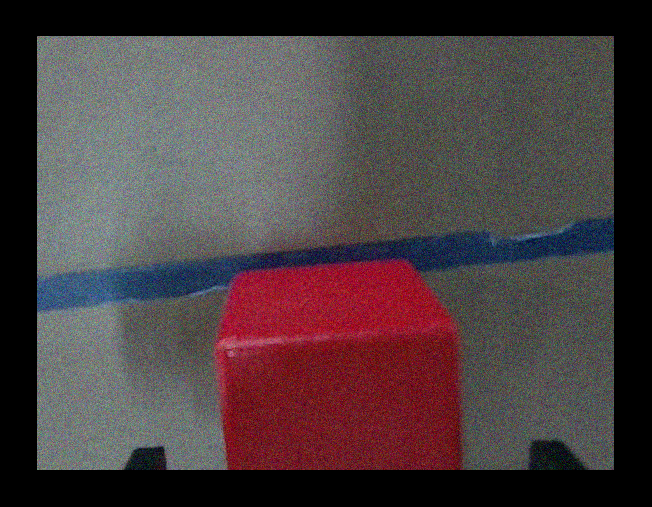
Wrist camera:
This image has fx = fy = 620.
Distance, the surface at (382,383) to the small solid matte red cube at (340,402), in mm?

I'd say 9 mm.

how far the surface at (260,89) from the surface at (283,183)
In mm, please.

About 25 mm.

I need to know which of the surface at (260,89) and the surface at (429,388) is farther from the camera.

That would be the surface at (260,89).

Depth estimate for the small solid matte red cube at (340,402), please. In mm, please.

It's 126 mm away.

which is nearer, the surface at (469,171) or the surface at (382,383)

Pretty sure it's the surface at (382,383).

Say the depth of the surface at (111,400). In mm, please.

Looks like 177 mm.

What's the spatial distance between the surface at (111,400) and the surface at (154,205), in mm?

Around 59 mm.

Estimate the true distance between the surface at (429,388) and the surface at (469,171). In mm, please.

Close to 67 mm.

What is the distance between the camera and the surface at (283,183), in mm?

165 mm or so.

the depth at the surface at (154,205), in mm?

Maybe 164 mm.

